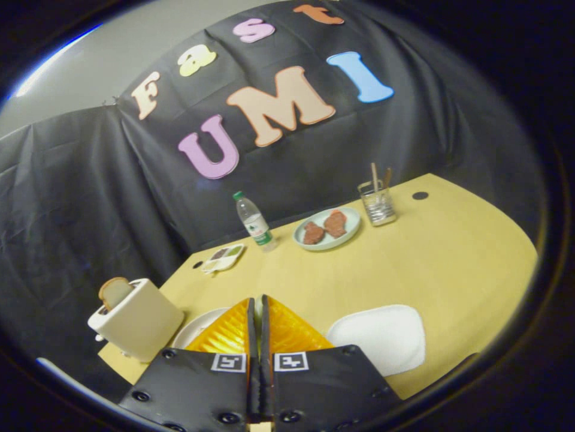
I'd like the distance from the camera to the toaster seen at (136, 321). (in inches) A rough figure will do. Number only.
11
Given 20in, is the small dish seen at (224, 258) nearer the camera than that?
No.
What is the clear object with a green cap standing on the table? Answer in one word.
Bottle
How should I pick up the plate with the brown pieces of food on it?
Keep it level so the food doesn't slide off.
What's the camera depth reading for the white tray seen at (379, 336)? (in inches) A rough figure will do. Number only.
8
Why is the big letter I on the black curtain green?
It isn't green; it's blue.
